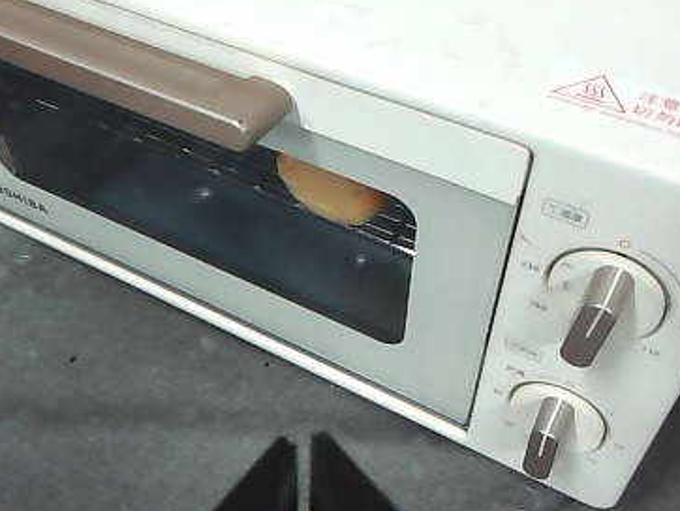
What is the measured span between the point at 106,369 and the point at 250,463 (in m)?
0.092

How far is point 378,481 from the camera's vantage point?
0.389 metres

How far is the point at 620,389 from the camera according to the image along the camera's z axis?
0.293 meters

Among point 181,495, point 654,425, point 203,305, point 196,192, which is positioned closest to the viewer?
point 654,425

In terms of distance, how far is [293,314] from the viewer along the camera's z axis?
1.243 ft

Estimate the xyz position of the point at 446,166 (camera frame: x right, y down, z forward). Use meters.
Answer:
(0.032, -0.027, 0.261)

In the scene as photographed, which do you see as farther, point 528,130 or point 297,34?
point 297,34

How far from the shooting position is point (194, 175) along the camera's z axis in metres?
0.477

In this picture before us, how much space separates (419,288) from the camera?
0.314 metres

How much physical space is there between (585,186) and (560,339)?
0.069m

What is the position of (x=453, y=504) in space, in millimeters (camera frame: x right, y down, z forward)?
(51, 112, 382)

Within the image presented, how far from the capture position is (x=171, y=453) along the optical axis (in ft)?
1.299

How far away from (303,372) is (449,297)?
138 millimetres

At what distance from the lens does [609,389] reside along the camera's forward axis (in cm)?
29.6

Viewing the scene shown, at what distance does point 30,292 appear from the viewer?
0.457m

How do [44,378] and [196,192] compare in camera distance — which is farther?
[196,192]

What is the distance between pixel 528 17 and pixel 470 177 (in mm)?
54

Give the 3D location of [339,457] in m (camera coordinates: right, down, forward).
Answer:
(0.000, 0.027, 0.112)

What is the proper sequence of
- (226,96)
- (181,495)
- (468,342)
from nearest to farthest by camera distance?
(226,96), (468,342), (181,495)

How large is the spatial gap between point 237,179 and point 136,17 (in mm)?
186

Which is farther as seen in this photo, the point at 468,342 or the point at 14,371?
the point at 14,371

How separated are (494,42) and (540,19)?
1.9 centimetres

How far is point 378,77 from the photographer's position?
0.252 m
